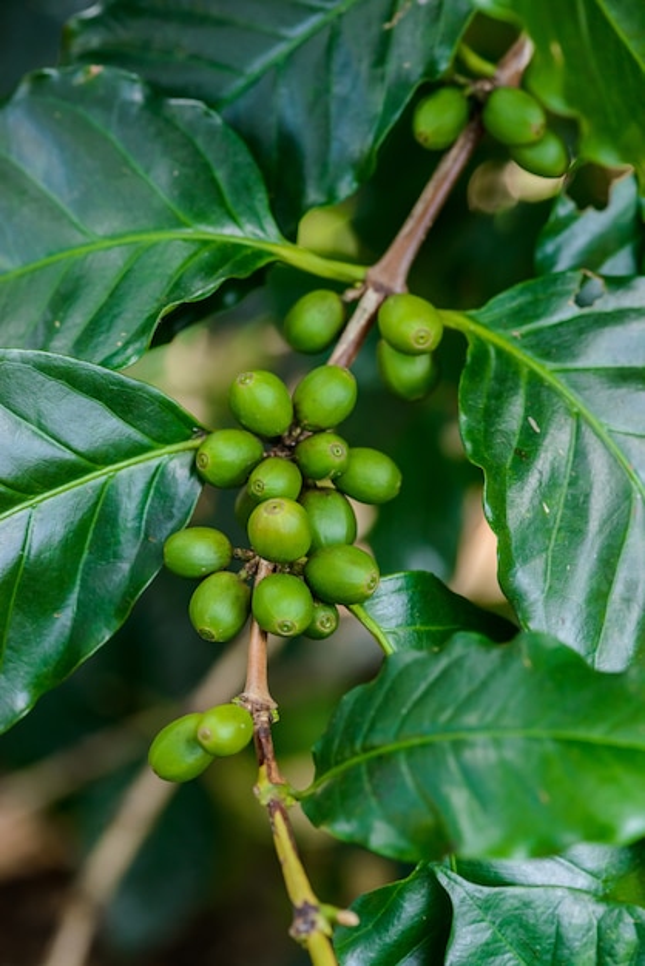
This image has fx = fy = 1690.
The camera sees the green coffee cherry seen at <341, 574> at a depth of 32.6 cm.
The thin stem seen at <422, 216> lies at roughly 39.8 cm from the camera.
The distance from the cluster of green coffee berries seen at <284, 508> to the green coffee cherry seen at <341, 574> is 1.8 cm.
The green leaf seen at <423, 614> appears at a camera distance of 34.8 cm.
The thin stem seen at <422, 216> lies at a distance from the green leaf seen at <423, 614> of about 10.3 cm.
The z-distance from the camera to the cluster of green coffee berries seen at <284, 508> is 31.9 cm.
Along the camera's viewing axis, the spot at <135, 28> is 40.7 cm out.
